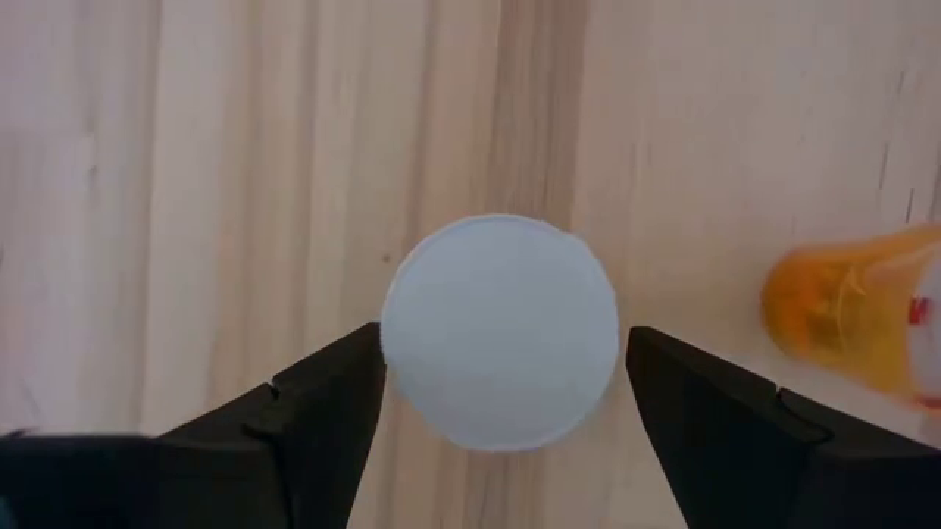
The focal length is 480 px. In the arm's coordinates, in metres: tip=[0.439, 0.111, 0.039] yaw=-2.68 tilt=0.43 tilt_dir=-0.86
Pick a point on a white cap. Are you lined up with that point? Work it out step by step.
White cap: pixel (502, 310)
Where the gripper would land: (518, 352)
Offset right in the picture ≈ -0.001 m
Offset up in the picture ≈ 0.011 m
Picture right, in the arm's axes = (cos(yaw), sin(yaw)) = (cos(-2.68), sin(-2.68)) = (-0.895, -0.445)
Picture up, in the arm's axes = (-sin(yaw), cos(yaw)) = (0.445, -0.895)
Move = offset right · picture right + offset up · picture up = -0.001 · (-0.895, -0.445) + 0.011 · (0.445, -0.895) = (0.006, -0.009) m
New position = tip + move = (0.439, 0.111) + (0.006, -0.009) = (0.445, 0.102) m
Distance to move = √(0.006² + (-0.009)²) = 0.011 m
Lined up (within 0.02 m)? 0.011 < 0.02, so yes
